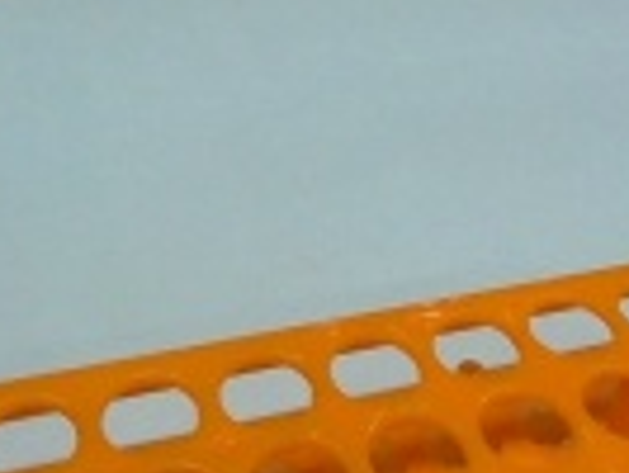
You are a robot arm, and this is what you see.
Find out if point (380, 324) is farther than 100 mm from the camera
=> Yep
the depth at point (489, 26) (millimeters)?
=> 440 mm
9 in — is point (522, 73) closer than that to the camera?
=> Nope
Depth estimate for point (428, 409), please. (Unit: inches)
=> 8 in
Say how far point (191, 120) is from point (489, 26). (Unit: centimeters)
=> 15 cm
